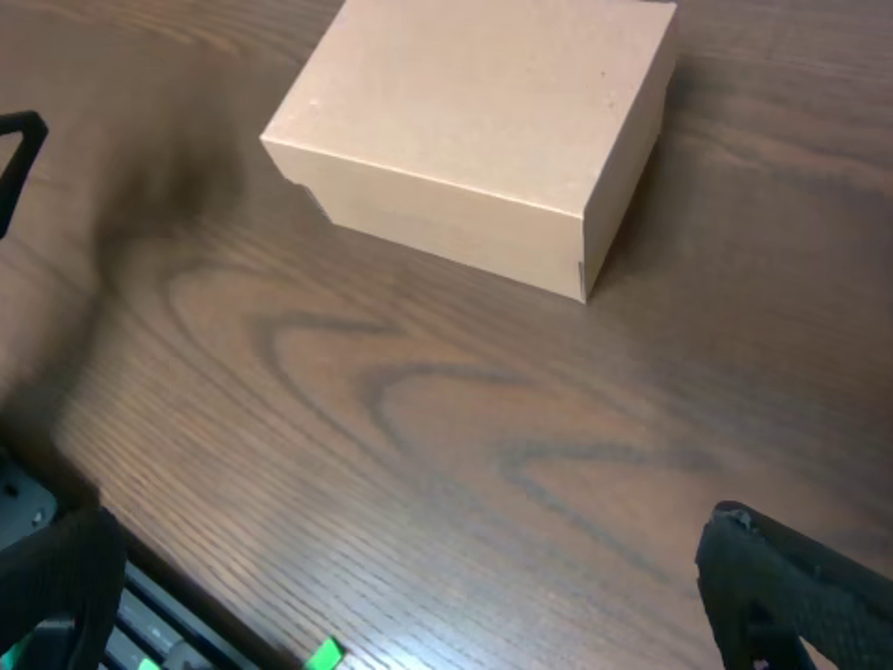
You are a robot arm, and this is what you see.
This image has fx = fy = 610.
### Quick one: lateral offset from the jaws to the box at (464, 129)?
A. 3.0 cm left
B. 3.0 cm right
B.

### Vertically, in the tool's frame, how far is it from the tool tip's line to the box?
A. 3.8 cm up
B. 3.8 cm down
A.

### How much farther forward along the gripper's pointing direction is the box than the fingertips?
A. 14.2 cm
B. 25.2 cm
C. 8.0 cm
D. 44.6 cm
B.

